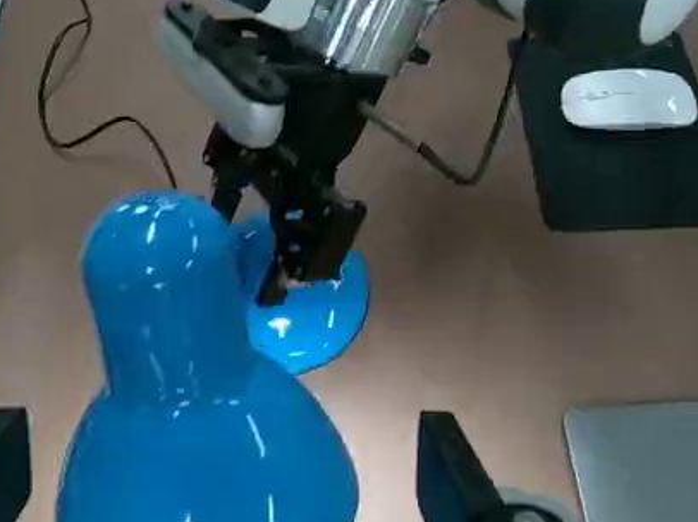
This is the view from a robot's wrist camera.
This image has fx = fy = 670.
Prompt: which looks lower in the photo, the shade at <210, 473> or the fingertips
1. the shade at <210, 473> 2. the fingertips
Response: 1

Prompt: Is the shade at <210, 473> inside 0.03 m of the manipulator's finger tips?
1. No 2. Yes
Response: 1

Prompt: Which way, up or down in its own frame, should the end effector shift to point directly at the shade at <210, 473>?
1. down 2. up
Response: 1

